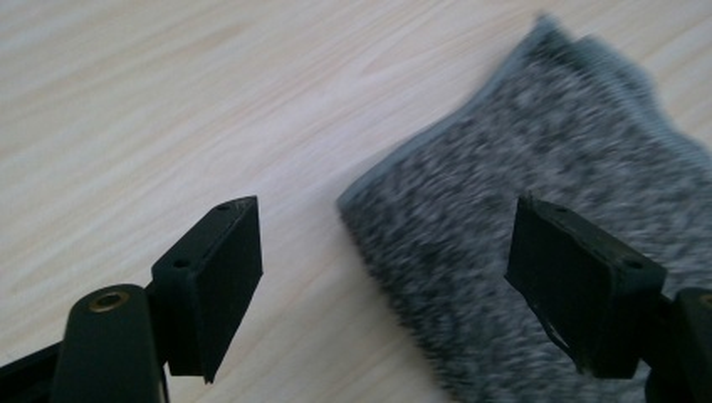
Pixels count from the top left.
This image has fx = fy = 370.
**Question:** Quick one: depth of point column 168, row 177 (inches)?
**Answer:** 6.5 in

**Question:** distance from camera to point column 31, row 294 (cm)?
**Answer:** 15.4 cm

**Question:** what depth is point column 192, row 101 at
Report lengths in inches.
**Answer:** 6.9 in

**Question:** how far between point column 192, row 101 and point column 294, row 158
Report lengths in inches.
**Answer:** 2.3 in

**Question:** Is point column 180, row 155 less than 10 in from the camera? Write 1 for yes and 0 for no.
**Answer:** 1

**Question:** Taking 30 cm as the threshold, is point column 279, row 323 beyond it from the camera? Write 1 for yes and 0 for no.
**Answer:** 0

